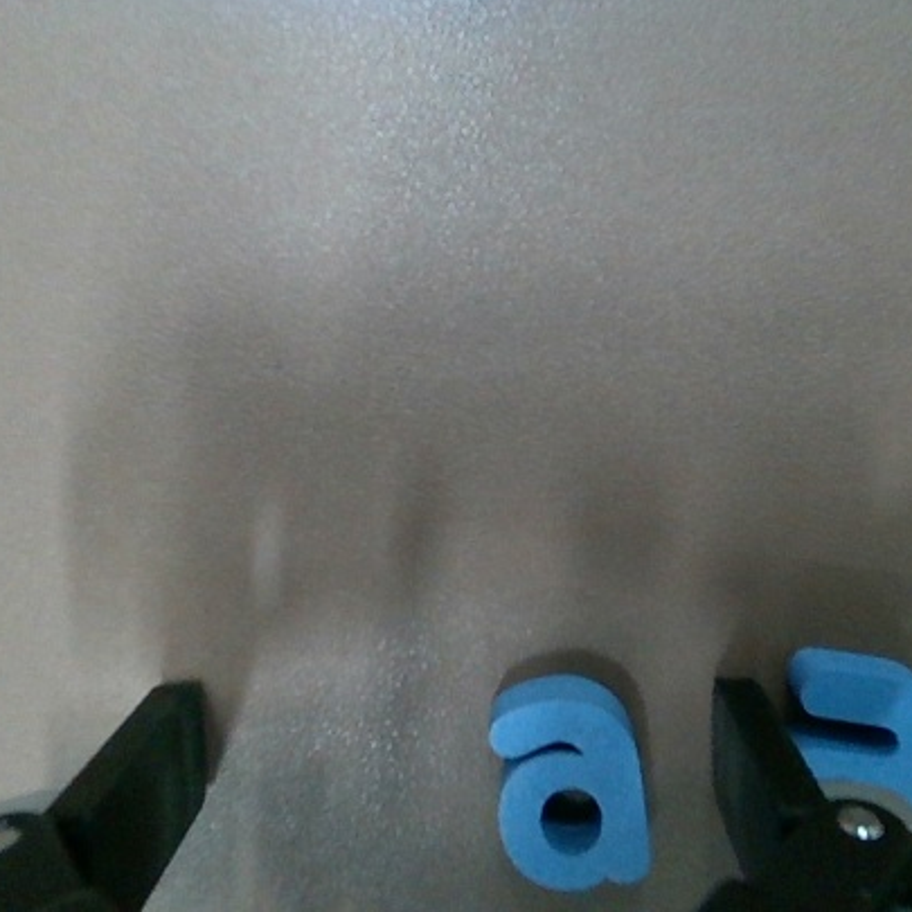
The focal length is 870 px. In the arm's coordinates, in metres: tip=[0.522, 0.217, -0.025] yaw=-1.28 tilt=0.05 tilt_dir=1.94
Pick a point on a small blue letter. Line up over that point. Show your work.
Small blue letter: at (573, 800)
Going straight down, the gripper lands at: (458, 692)
Offset right in the image ~ 0.020 m
Offset up in the image ~ -0.009 m
Image right, in the arm's axes = (cos(yaw), sin(yaw)) = (cos(-1.28), sin(-1.28)) = (0.287, -0.958)
Image up, in the arm's axes = (-sin(yaw), cos(yaw)) = (0.958, 0.287)
Move = offset right * image right + offset up * image up = 0.020 * (0.287, -0.958) + (-0.009) * (0.958, 0.287) = (-0.003, -0.022) m
New position = tip + move = (0.522, 0.217) + (-0.003, -0.022) = (0.519, 0.195) m
Distance to move = sqrt((-0.003)**2 + (-0.022)**2) = 0.022 m
Lined up before the move (within 0.02 m)? 0.022 >= 0.02, so no
